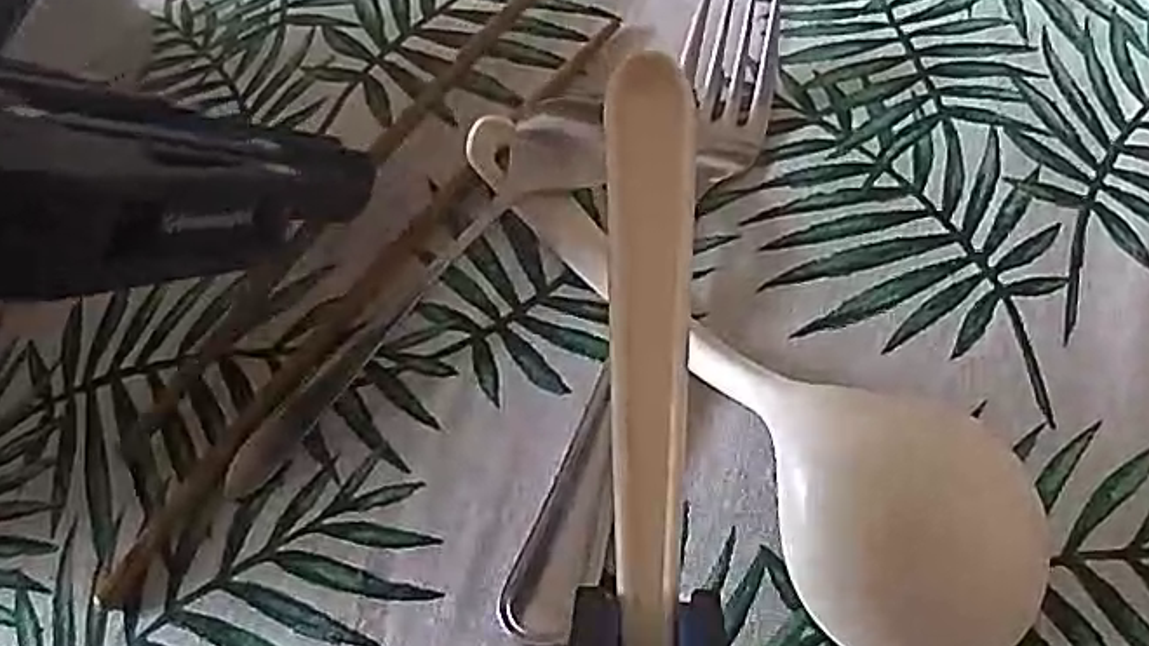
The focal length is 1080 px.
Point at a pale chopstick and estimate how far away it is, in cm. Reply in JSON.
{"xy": [201, 488], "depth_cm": 23.4}
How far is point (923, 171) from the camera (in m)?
0.263
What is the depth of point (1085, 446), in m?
0.222
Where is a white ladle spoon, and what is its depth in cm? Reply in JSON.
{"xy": [916, 551], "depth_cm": 19.5}
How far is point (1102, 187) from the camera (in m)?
0.256
